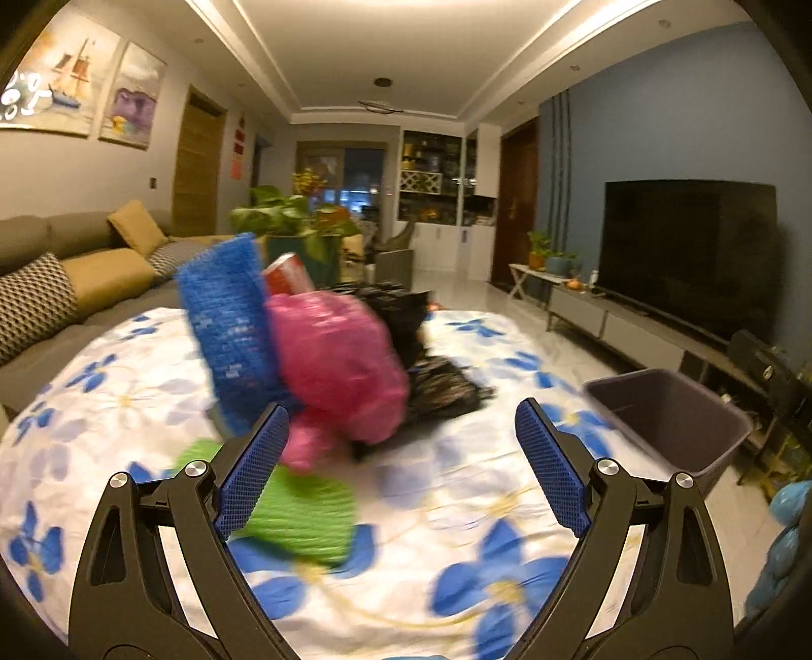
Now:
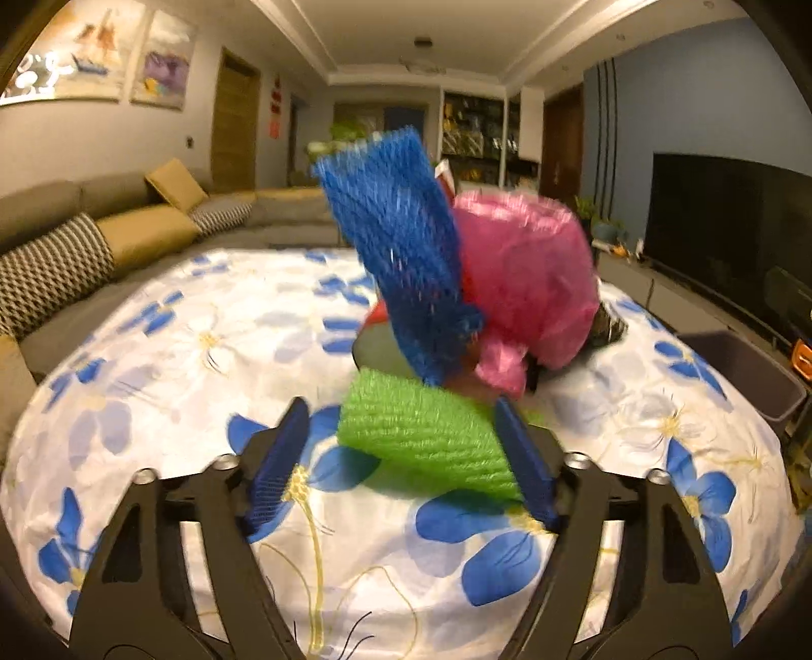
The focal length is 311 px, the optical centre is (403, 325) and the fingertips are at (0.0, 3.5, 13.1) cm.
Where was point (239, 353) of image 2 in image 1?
[143, 414]
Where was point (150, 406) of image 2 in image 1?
[81, 450]
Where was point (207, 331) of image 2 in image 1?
[124, 395]
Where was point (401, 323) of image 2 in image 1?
[229, 405]
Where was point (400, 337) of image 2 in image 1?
[229, 417]
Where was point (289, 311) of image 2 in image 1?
[187, 379]
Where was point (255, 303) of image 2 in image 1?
[164, 370]
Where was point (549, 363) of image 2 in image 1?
[366, 438]
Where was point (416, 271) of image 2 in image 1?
[239, 362]
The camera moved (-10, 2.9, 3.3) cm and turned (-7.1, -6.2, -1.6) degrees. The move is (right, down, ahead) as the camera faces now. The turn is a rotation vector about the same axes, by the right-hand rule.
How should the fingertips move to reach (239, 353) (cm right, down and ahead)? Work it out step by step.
Same point in image 1: (143, 414)
Lens distortion: too large to triangulate
Depth: about 20.3 cm
Right of the camera: about -12.0 cm
Down from the camera: about 2.0 cm
Offset = (right, down, depth) - fingertips = (-12.0, 2.0, 20.3) - (0.0, 3.5, 13.1) = (-12.0, -1.5, 7.2) cm
Between the fingers? no
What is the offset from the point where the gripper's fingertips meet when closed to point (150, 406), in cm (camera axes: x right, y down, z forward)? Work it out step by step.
Same point in image 1: (81, 450)
Lens distortion: too large to triangulate
Depth: about 13.8 cm
Right of the camera: about -15.6 cm
Down from the camera: about 5.0 cm
Offset = (right, down, depth) - fingertips = (-15.6, 5.0, 13.8) - (0.0, 3.5, 13.1) = (-15.6, 1.5, 0.7) cm
Between the fingers? no
